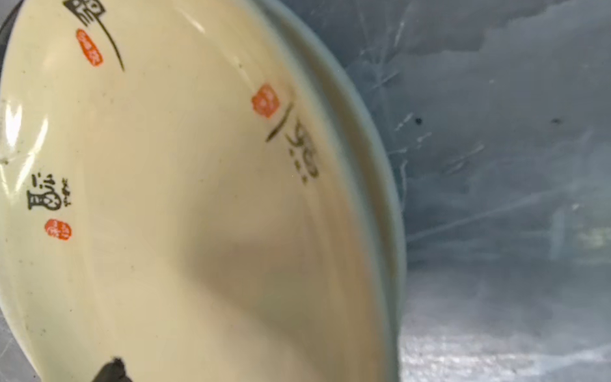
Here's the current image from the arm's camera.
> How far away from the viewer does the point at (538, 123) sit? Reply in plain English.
The depth is 10.6 cm.
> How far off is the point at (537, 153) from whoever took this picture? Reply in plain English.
Roughly 10.8 cm.
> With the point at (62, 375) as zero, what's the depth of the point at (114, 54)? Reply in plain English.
Close to -3.4 cm.
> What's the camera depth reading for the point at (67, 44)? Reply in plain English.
It's 11.4 cm away.
